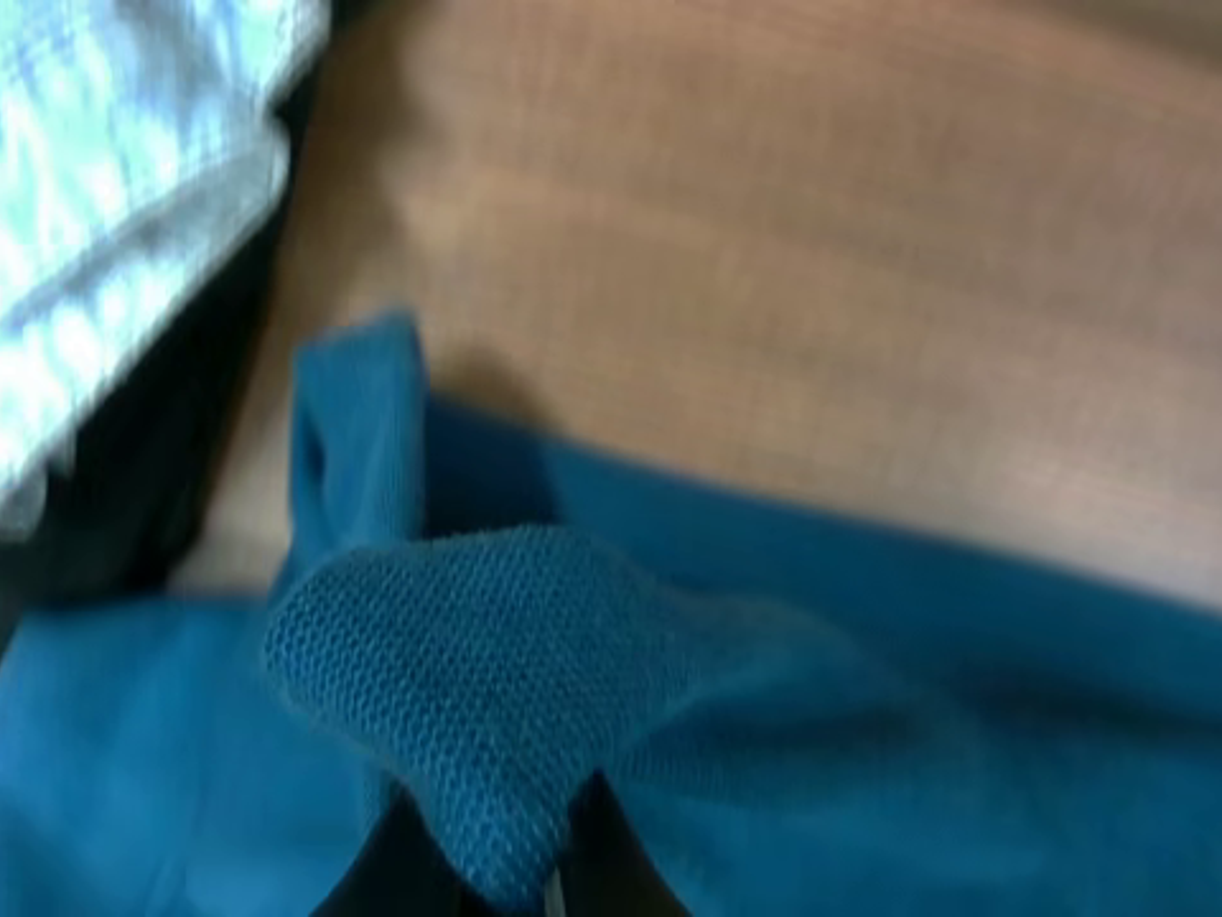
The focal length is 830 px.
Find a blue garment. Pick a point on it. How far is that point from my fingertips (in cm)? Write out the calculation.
Where the fingertips would meet: pixel (505, 753), depth: about 9.5 cm
Blue garment: pixel (905, 727), depth: about 25.4 cm
Forward = object depth - fingertip depth = 25.4 - 9.5 = 15.9 cm
Right of the fingertips: about 12.2 cm
Down from the fingertips: about 4.9 cm
Distance = sqrt(forward^2 + right^2 + down^2) = sqrt(15.9^2 + 12.2^2 + 4.9^2) = 20.6 cm
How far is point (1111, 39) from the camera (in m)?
0.265
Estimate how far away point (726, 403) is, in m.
0.258
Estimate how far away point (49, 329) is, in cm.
17.8
